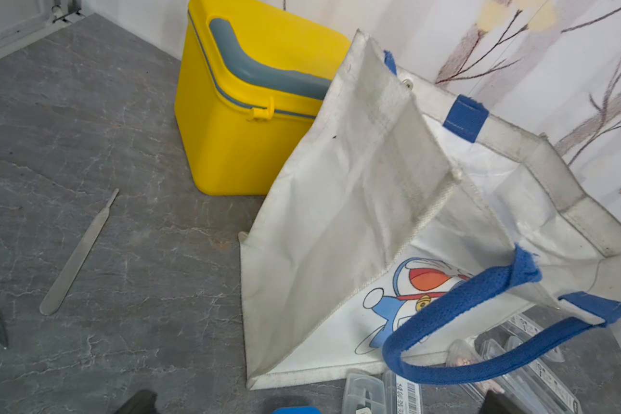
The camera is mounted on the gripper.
Which word, left or right, makes 'the thin metal handle is not to the ___ of the gripper' false from the camera's view?
A) left B) right
Answer: A)
To bring the thin metal handle within the gripper's grasp, should the gripper travel toward the camera image's left side?
A) no B) yes
Answer: B)
